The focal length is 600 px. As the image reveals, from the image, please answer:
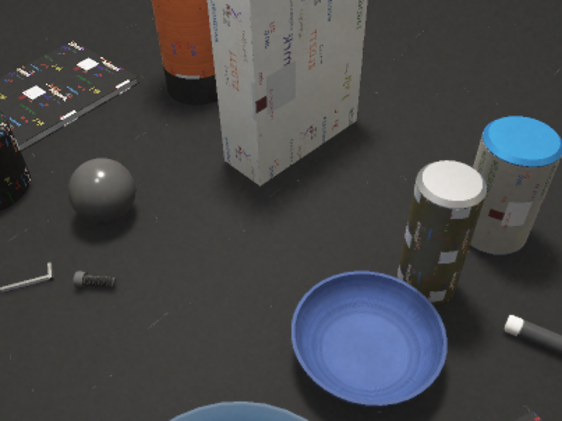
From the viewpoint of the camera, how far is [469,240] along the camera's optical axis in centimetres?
48.8

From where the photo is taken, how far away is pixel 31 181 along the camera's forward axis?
2.190ft

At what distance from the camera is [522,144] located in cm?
51.2

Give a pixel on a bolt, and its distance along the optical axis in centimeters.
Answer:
[92, 280], 55.7 centimeters

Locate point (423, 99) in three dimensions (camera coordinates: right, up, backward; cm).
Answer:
(17.9, 14.0, -76.1)

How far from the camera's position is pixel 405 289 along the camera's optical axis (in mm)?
524

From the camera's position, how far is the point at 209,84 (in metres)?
0.743

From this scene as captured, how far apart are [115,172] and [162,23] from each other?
0.688 ft

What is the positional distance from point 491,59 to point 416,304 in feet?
1.474

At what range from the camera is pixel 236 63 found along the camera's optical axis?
0.563 m

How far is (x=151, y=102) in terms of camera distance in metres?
0.767

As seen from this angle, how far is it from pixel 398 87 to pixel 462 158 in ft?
0.491

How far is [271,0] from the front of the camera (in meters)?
0.517

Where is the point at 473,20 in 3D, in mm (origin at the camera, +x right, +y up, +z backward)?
(285, 283, -894)
